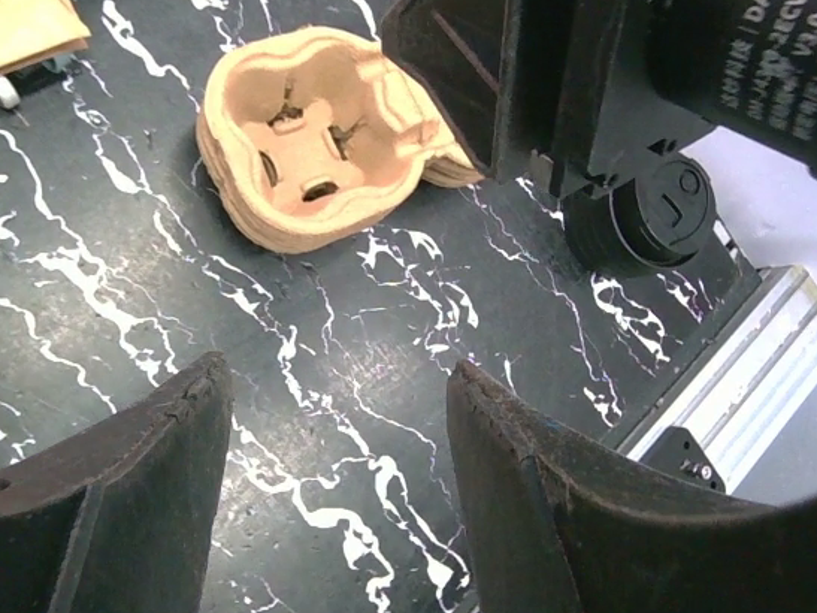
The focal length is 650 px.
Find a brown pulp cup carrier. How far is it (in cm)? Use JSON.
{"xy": [324, 136], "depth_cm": 37.4}
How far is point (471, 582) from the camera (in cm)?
42.0
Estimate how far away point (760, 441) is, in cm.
52.0
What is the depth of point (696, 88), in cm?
11.6
